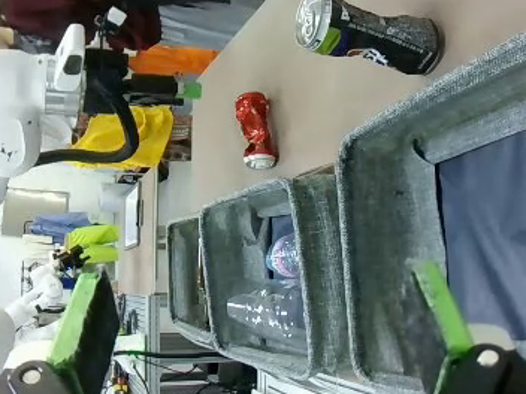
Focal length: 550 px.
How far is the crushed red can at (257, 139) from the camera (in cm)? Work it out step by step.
Actual size: about 12.1 cm
Opposite edges: (249, 93), (262, 167)
Size in pixels = sqrt((262 - 249)^2 + (167 - 93)^2) = 75 px
Depth = focal length * actual size / size in pixels = 550 * 12.1 / 75 = 88.7 cm
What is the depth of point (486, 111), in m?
0.397
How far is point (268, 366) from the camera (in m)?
0.612
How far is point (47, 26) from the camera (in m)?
2.017
